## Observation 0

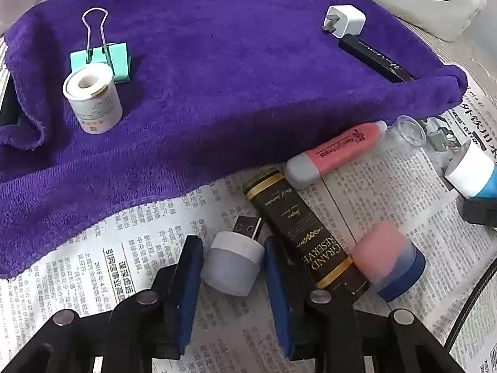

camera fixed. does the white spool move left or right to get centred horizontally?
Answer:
right
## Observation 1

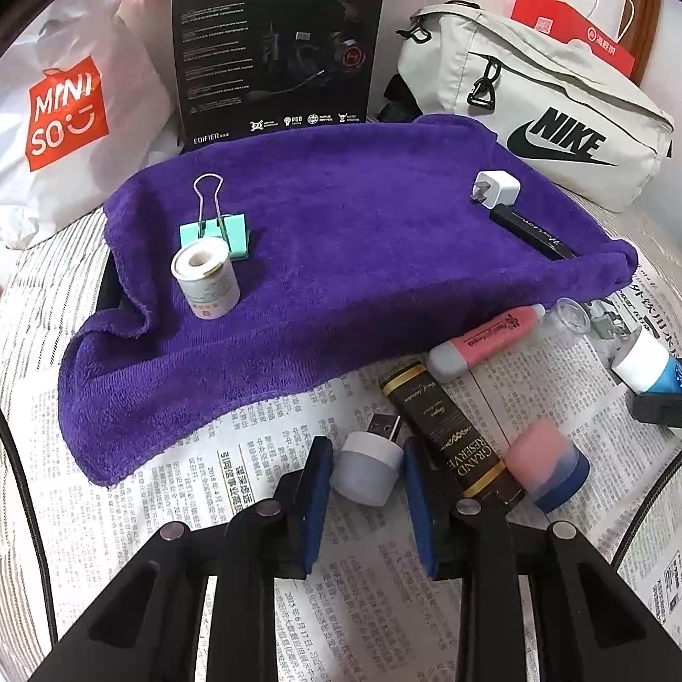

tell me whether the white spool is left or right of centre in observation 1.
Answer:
left
